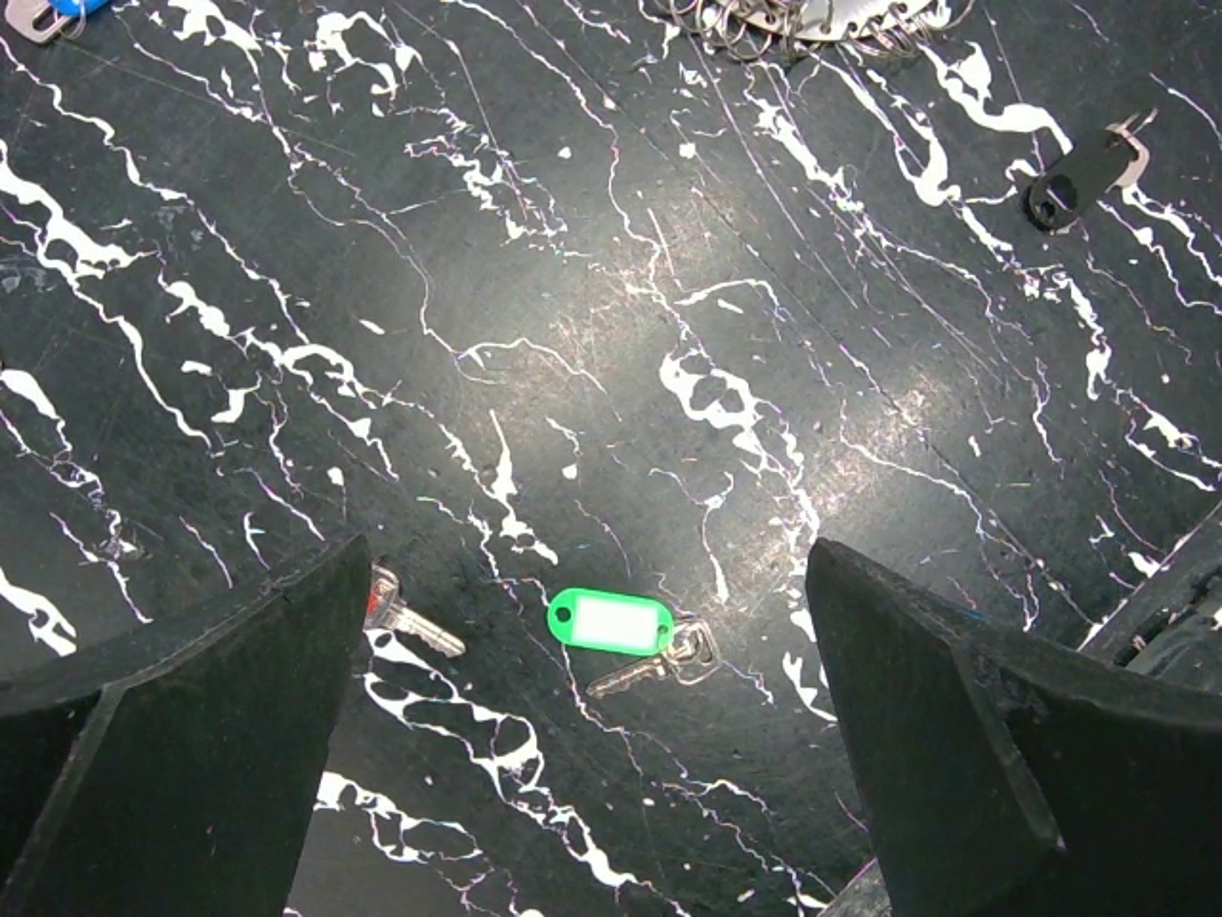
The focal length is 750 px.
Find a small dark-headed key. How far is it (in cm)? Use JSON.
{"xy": [1074, 176], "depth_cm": 30.3}
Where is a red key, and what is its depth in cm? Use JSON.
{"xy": [424, 627], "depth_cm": 29.0}
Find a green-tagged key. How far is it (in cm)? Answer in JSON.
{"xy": [611, 619], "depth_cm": 28.9}
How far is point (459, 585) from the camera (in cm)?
29.1
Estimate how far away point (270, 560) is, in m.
0.288
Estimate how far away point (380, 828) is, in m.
0.288
